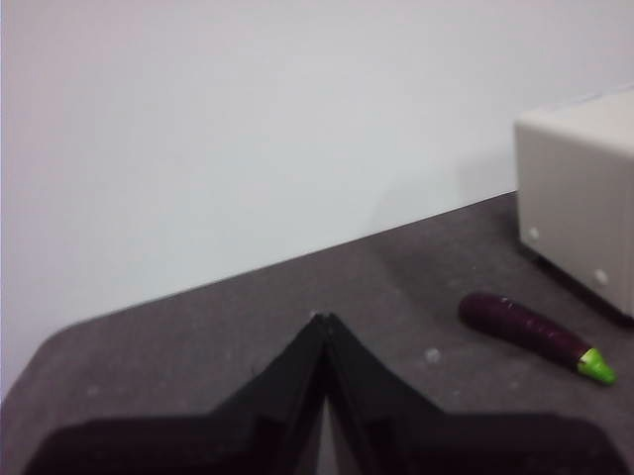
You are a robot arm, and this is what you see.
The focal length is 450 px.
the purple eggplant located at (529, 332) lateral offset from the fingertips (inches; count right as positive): 8.0
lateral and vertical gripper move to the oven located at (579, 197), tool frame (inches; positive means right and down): (10.2, 2.0)
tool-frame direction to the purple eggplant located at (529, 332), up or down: down
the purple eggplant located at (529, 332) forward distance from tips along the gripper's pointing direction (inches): 11.3
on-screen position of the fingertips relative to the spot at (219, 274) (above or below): below
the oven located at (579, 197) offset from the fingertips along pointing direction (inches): 13.5
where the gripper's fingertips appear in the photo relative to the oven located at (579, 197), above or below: below
